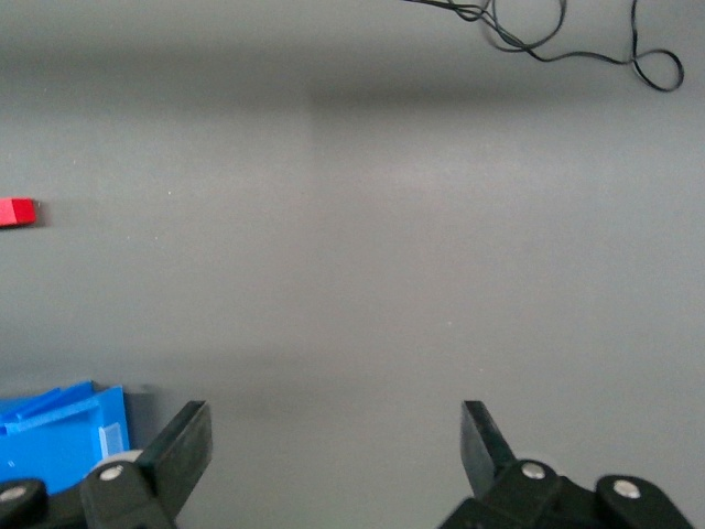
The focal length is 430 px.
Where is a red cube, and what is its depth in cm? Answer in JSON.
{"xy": [15, 209], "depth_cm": 57.1}
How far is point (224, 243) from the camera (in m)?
0.625
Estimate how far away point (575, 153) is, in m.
0.600
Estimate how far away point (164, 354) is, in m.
0.643
